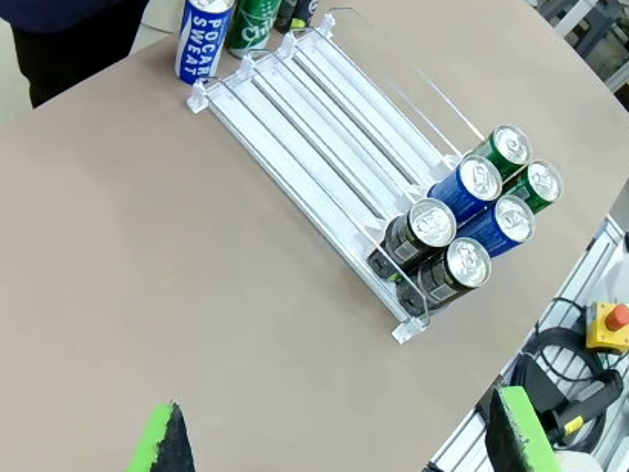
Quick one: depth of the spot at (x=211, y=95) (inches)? 26
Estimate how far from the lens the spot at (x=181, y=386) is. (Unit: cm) 52
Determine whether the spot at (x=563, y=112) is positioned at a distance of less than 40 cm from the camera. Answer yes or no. no
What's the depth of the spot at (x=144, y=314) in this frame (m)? 0.54
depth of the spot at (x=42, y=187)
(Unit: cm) 55
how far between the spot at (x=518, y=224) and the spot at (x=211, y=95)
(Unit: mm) 383
